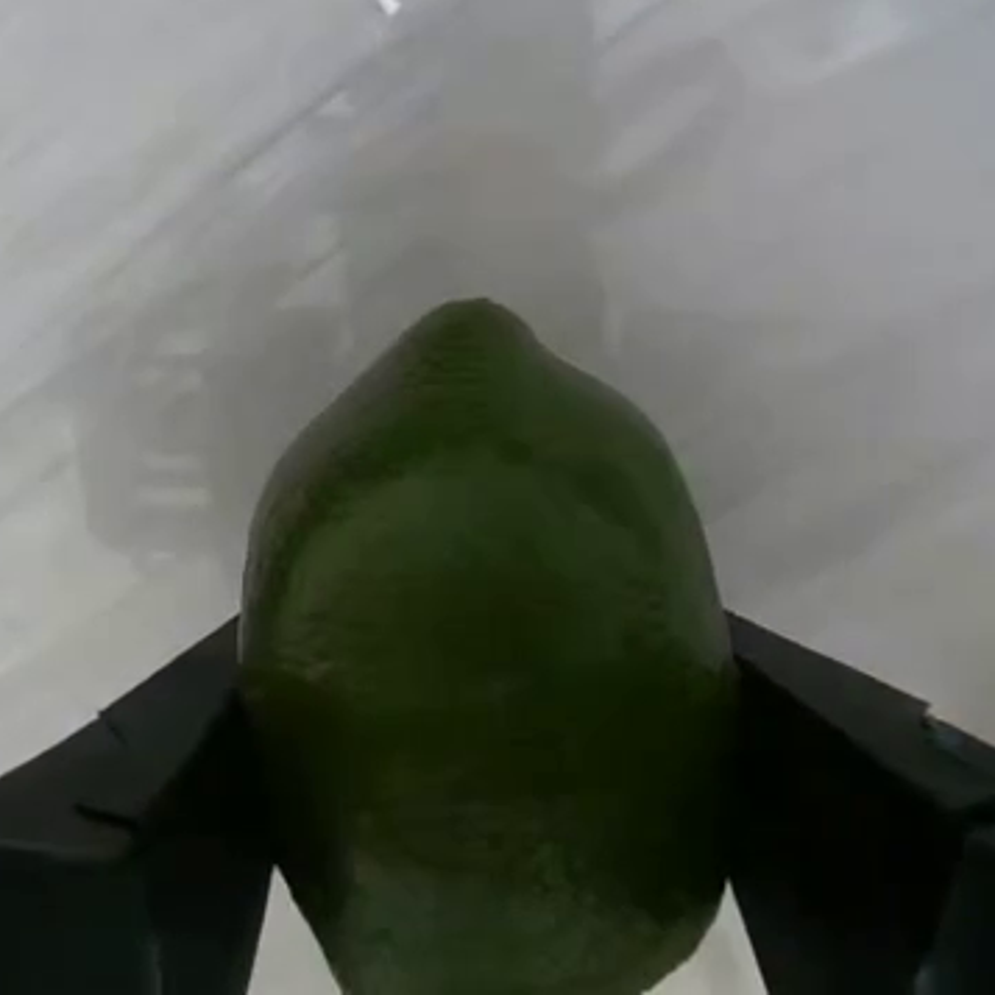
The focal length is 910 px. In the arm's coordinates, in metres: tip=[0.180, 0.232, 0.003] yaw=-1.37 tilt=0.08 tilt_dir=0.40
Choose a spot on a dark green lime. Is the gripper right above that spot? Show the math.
Dark green lime: at (483, 648)
Where the gripper would land: (489, 660)
Offset right in the picture ~ -0.003 m
Offset up in the picture ~ 0.019 m
Picture right, in the arm's axes = (cos(yaw), sin(yaw)) = (cos(-1.37), sin(-1.37)) = (0.199, -0.980)
Picture up, in the arm's axes = (-sin(yaw), cos(yaw)) = (0.980, 0.199)
Move = offset right * picture right + offset up * picture up = -0.003 * (0.199, -0.980) + 0.019 * (0.980, 0.199) = (0.018, 0.007) m
New position = tip + move = (0.180, 0.232) + (0.018, 0.007) = (0.198, 0.239) m
Distance to move = sqrt(0.018**2 + 0.007**2) = 0.019 m
Lined up (within 0.02 m)? 0.019 < 0.02, so yes
